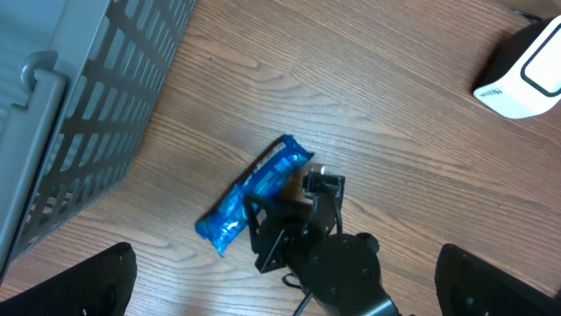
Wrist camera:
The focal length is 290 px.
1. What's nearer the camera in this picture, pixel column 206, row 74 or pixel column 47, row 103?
Pixel column 47, row 103
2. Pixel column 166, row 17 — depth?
About 25.9 centimetres
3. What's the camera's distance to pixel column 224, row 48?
About 39.5 centimetres
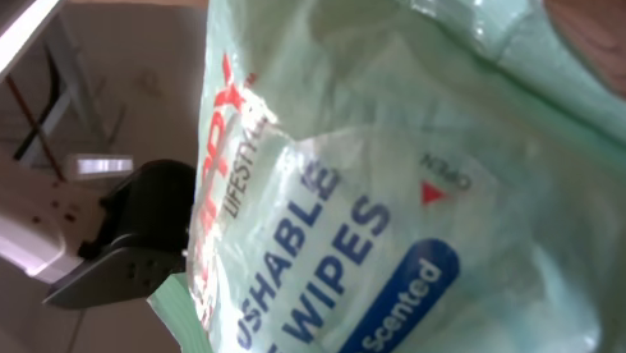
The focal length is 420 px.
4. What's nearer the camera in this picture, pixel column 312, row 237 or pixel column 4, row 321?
Pixel column 312, row 237
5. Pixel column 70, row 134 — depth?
About 372.2 centimetres
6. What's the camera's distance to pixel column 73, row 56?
About 348.6 centimetres
